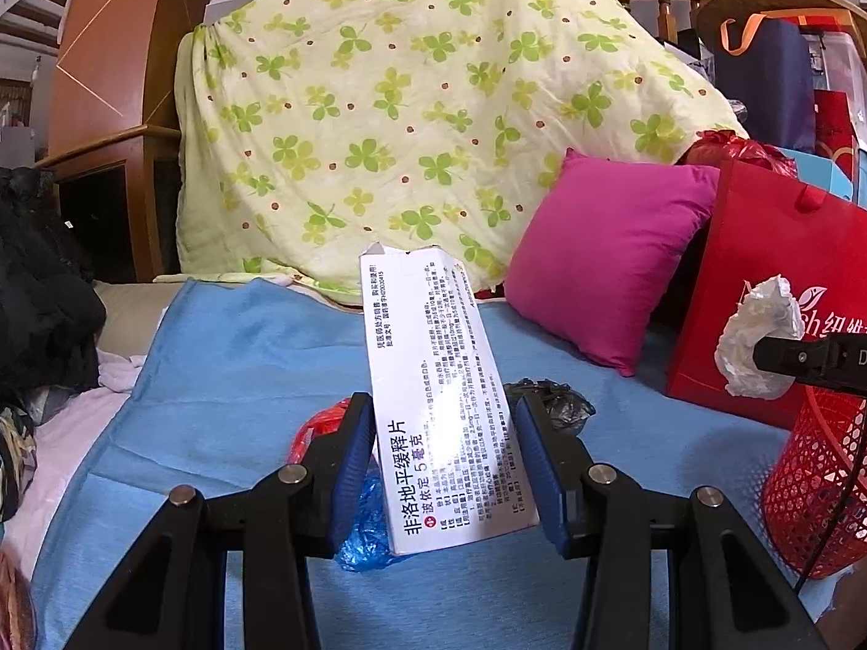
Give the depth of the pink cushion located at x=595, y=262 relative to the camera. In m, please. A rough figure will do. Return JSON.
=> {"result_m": 0.54}
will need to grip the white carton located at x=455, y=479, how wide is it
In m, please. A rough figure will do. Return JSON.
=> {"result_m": 0.04}
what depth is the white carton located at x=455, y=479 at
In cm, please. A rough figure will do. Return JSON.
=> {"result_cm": 10}
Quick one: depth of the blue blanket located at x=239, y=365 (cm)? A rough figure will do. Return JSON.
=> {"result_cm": 52}
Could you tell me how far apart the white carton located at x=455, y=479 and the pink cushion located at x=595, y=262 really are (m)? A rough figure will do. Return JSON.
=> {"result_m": 0.52}
